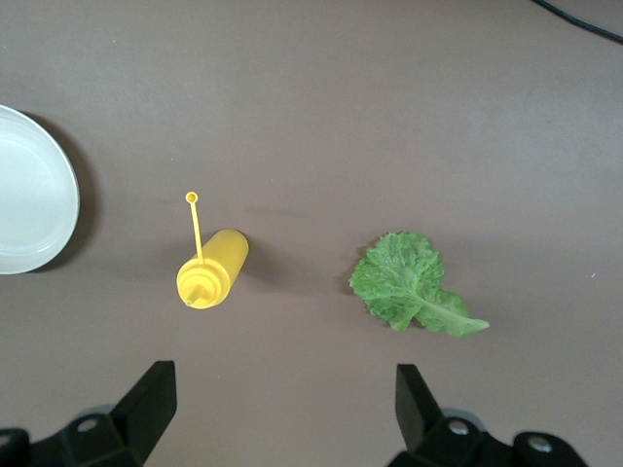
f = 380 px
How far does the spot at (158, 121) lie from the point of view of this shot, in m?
0.437m
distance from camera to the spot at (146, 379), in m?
0.131m
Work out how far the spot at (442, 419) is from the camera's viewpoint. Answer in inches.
4.4in
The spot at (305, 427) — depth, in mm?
526mm
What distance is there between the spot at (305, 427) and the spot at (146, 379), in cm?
45.4cm
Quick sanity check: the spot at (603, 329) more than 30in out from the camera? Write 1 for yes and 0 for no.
0
